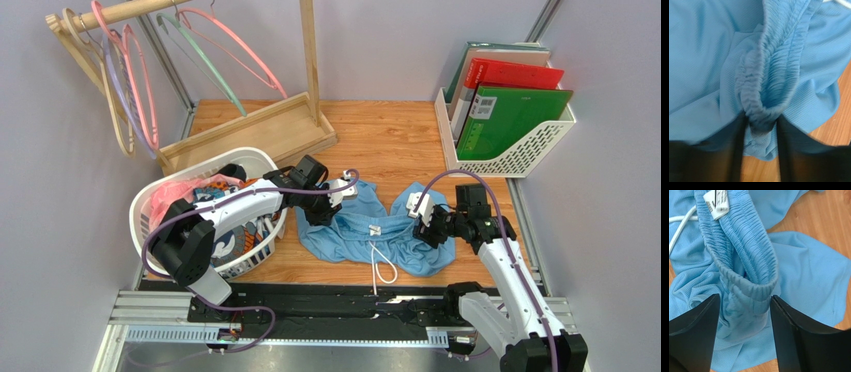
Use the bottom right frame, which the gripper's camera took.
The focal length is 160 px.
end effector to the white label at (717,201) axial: 11 cm.
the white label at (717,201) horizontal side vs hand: Left.
